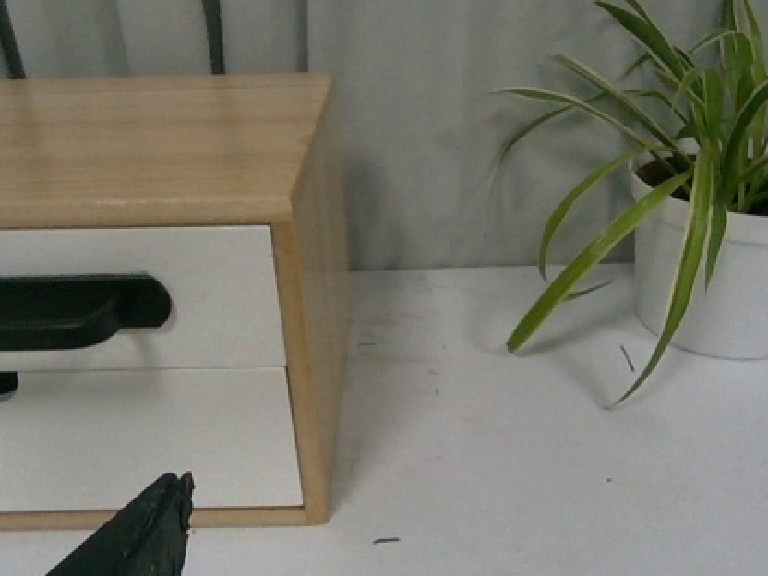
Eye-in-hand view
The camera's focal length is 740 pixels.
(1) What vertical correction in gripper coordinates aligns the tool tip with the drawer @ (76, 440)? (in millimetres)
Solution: down: 185 mm
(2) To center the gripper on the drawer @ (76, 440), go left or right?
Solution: left
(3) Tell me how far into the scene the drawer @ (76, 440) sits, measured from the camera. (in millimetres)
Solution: 393 mm
